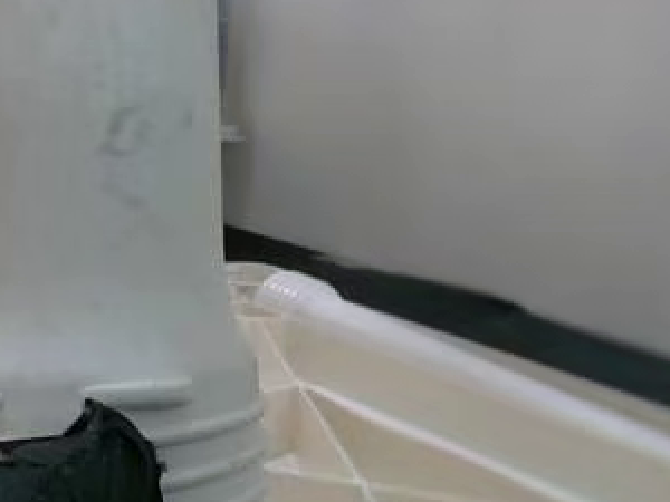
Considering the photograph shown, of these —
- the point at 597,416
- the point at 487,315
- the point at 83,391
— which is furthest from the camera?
the point at 487,315

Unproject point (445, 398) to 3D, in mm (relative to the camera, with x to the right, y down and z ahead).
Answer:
(55, 74, 448)

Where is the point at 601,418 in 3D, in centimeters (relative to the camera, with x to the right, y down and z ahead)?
(12.4, 7.8, 41.0)

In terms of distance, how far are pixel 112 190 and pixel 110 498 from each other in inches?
1.50

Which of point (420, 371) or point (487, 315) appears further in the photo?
point (487, 315)

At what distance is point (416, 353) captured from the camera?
1.545 feet

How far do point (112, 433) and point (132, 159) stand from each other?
0.111 feet

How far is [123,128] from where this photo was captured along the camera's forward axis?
112mm

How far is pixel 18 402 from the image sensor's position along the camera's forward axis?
0.346 feet

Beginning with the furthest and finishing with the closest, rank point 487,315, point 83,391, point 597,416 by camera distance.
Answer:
point 487,315 → point 597,416 → point 83,391

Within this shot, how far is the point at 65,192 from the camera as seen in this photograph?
110 millimetres

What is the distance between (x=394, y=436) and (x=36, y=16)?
0.299m

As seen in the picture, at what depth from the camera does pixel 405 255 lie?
0.791 meters

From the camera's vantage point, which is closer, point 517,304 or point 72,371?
point 72,371

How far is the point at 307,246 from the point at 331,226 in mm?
34

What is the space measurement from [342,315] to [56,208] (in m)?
0.407

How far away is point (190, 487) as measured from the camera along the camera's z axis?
10.9cm

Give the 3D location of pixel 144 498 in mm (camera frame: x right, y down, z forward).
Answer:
(-22, 29, 103)

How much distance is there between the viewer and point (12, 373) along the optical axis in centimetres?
10.7

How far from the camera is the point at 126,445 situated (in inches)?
3.91

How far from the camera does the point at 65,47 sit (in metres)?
0.110

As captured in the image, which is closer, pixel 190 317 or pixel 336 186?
pixel 190 317

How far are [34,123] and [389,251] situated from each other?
2.279ft
